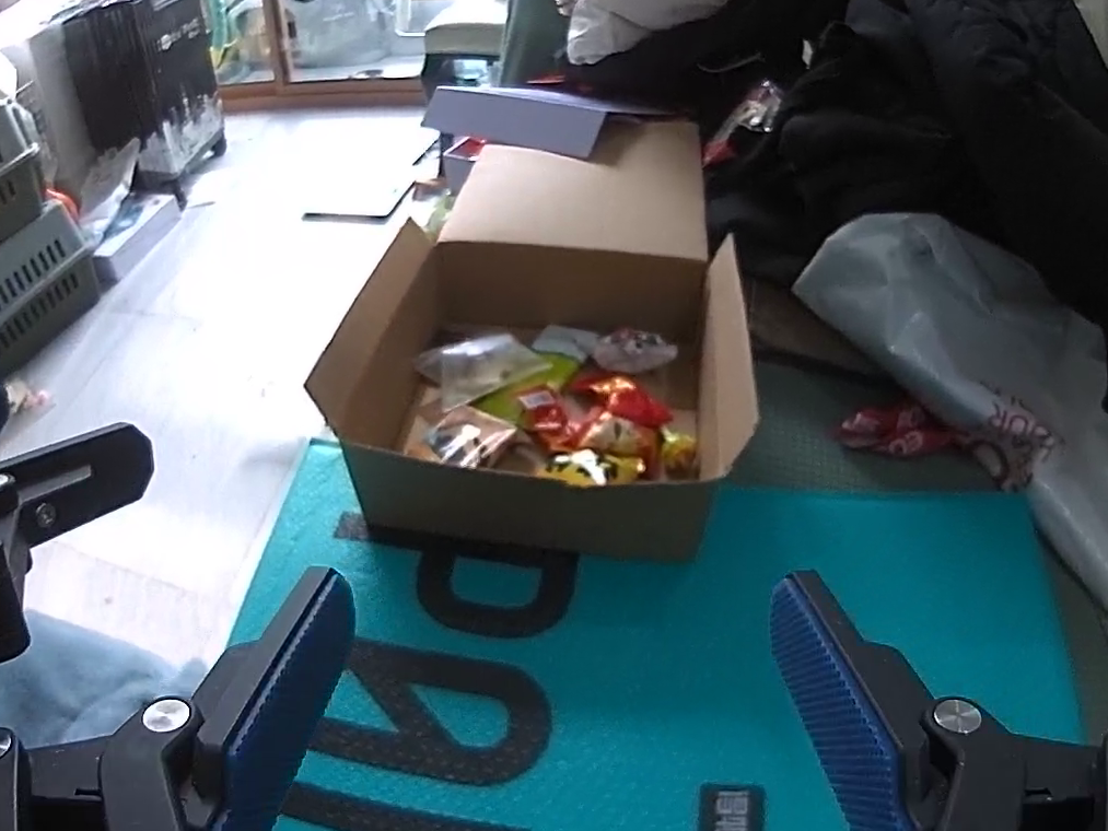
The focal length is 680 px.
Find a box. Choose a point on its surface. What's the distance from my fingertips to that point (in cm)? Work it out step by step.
Where the fingertips would meet: pixel (570, 580), depth ≈ 12.9 cm
Box: pixel (549, 238), depth ≈ 55.8 cm
Ahead = object depth - fingertip depth = 55.8 - 12.9 = 42.9 cm
Right of the fingertips ≈ -1.4 cm
Down from the fingertips ≈ -16.8 cm
Straight-line distance = sqrt(ahead^2 + right^2 + down^2) = sqrt(42.9^2 + (-1.4)^2 + (-16.8)^2) = 46.1 cm
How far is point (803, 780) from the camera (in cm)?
32.5
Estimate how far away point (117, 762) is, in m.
0.062
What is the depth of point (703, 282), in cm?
55.2
